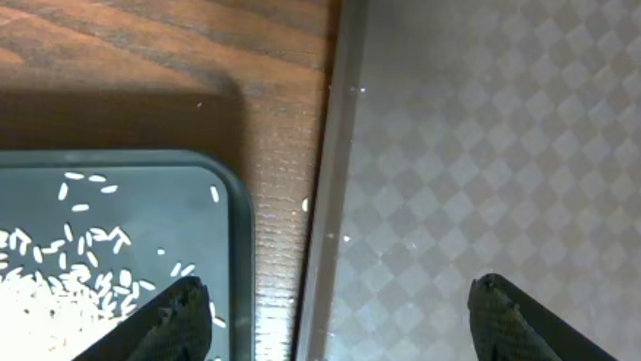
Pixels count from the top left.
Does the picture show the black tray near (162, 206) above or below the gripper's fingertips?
above

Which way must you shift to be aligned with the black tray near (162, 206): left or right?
left

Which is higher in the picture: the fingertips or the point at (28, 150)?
the point at (28, 150)

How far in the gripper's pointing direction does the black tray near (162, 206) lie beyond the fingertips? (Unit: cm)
roughly 9.4 centimetres

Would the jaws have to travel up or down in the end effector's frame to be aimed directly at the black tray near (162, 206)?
down

